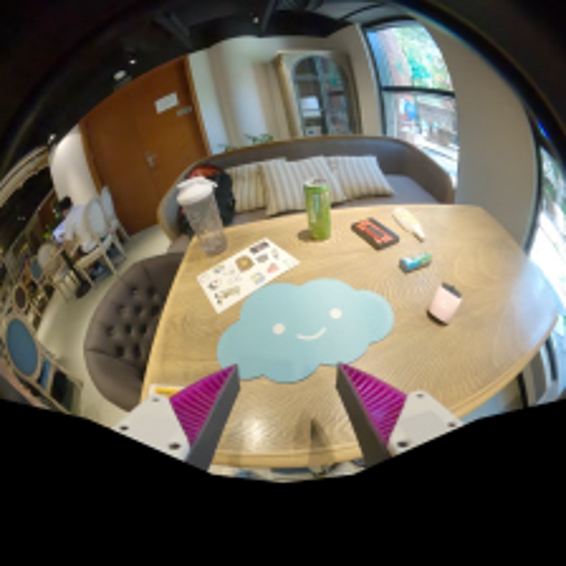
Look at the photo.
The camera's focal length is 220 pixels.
1. For pixel (125, 173) and the green bottle seen at (317, 205), which is farther from the camera?
Pixel (125, 173) is further away.
2. The printed sheet seen at (246, 271) nearer to the lens than the wooden table seen at (178, 342)? Write 1 for yes and 0 for no.
0
3. Relative to the camera, is the small pink mouse seen at (445, 301) nearer than the white jug seen at (198, 208)? Write 1 for yes and 0 for no.
1
4. How far off is pixel (208, 246) from whoever took this picture? Round it.
Maybe 0.57 m.
5. What's nearer the camera in this picture, the sofa seen at (324, 152) or pixel (347, 271)?
Pixel (347, 271) is nearer.
